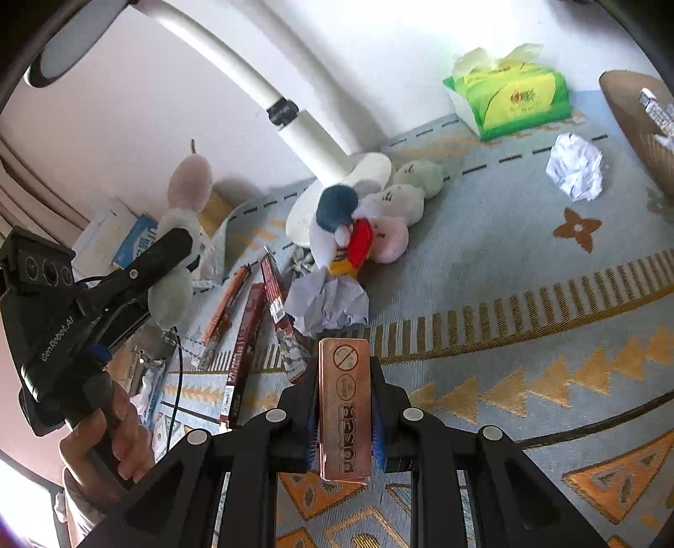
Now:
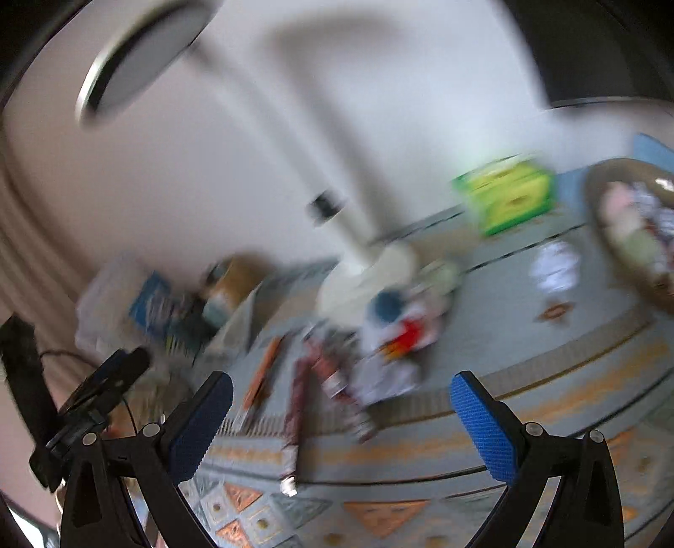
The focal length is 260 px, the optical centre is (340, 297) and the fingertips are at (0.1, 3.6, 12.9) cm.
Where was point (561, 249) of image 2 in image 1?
[578, 143]
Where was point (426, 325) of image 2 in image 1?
[386, 233]
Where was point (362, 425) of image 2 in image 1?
[299, 362]
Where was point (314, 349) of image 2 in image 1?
[266, 270]
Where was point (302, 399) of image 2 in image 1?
[250, 330]
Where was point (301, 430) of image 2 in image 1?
[245, 365]
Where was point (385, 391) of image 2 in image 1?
[327, 318]
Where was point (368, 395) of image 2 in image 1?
[304, 322]
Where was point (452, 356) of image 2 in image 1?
[422, 279]
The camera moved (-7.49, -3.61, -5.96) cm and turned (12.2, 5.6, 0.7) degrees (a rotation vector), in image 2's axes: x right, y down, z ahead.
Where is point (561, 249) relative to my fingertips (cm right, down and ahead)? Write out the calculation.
In image 1: (578, 143)
Lens distortion: significant, but it mostly cancels in the depth
With the camera's turn undone = (578, 143) rotated by (-12.2, -5.6, -0.7) degrees = (516, 216)
Parallax in x = 516 - 561 = -45 px
Pixels from centre = 516 - 340 = 176 px
Depth = (focal length * move right - pixels from centre * move ahead) / parallax = (260 * (-7.49) - 176 * (-5.96)) / (-45) = (-1947.4 - (-1048.96)) / (-45) = -898.44 / (-45) = 20.0 cm
Right of the camera ≈ 23.7 cm
Down from the camera ≈ -5.2 cm
Offset = (right, down, depth) - fingertips = (23.7, -5.2, 20.0) - (0.1, 3.6, 12.9) = (23.6, -8.8, 7.1) cm
If I closed now, would that point be between the fingertips? no
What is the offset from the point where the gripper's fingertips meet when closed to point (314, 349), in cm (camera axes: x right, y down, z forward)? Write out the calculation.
In image 1: (266, 270)
Lens distortion: small
With the camera's turn undone = (266, 270) rotated by (-12.2, -5.6, -0.7) degrees = (237, 327)
Parallax in x = 237 - 314 = -77 px
Pixels from centre = 237 - 340 = -103 px
Depth = (focal length * move right - pixels from centre * move ahead) / parallax = (260 * (-7.49) - (-103) * (-5.96)) / (-77) = (-1947.4 - 613.88) / (-77) = -2561.28 / (-77) = 33.3 cm
Right of the camera = (x - centre x) * depth / focal length = (314 - 340) * 33.3 / 260 = -3.3 cm
Down from the camera = (y - centre y) * depth / focal length = (349 - 297) * 33.3 / 260 = 6.7 cm
Offset = (right, down, depth) - fingertips = (-3.3, 6.7, 33.3) - (0.1, 3.6, 12.9) = (-3.4, 3.1, 20.4) cm
If I closed now, would that point be between the fingertips? no
